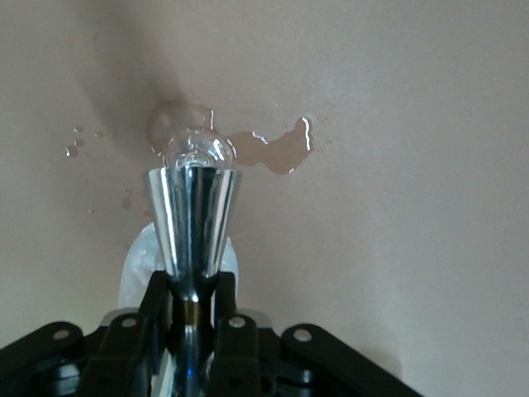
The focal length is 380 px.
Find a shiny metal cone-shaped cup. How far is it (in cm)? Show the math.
Location: (189, 195)
Opposite edges: (192, 166), (192, 301)
Size in pixels = 301 - 166 = 135 px
Real size ≈ 5.4 cm
Distance = focal length · real size / size in pixels = 380 · 5.4 / 135 = 15.2 cm
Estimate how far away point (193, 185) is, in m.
0.140
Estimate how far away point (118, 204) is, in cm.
40.9
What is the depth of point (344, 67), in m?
0.316
